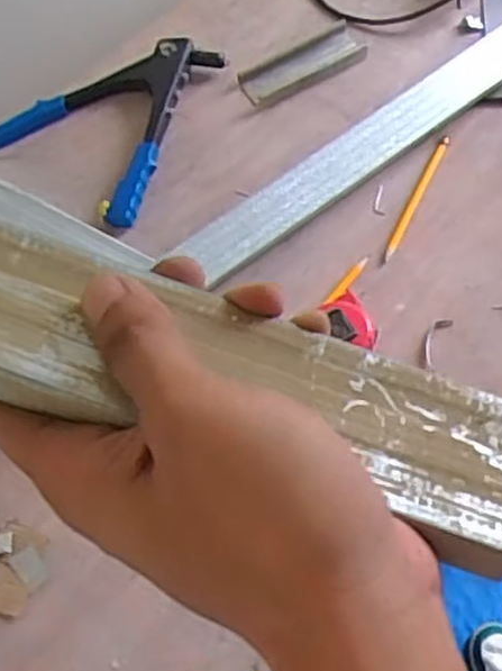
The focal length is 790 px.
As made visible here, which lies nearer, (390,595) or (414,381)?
(390,595)

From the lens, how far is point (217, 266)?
770 millimetres

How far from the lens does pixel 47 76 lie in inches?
67.36

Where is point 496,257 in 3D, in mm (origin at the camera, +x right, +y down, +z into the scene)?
(246, -77, 778)

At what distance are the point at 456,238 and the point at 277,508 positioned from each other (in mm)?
664

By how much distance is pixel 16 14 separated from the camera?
1.579m

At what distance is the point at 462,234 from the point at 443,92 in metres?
0.165

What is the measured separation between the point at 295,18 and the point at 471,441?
0.841 m

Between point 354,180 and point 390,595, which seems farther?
point 354,180

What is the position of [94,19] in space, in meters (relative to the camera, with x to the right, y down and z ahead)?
(-0.325, -0.658, 1.647)

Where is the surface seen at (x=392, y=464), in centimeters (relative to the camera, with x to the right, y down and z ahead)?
(3.9, 3.5, 21.6)

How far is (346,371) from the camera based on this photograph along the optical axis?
232mm

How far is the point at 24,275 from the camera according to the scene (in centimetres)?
23.4

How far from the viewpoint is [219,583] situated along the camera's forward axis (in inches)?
7.08

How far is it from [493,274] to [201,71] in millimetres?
417

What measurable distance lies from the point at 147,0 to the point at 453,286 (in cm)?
114.5

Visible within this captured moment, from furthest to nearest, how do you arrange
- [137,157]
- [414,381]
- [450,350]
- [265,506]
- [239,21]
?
[239,21] > [137,157] > [450,350] > [414,381] > [265,506]

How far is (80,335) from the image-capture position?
22.5 cm

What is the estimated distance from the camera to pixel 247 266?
0.786m

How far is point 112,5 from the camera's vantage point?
165.0cm

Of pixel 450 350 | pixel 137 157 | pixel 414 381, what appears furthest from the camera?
pixel 137 157

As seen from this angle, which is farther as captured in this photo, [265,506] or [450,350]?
[450,350]

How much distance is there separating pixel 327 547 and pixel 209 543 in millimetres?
27
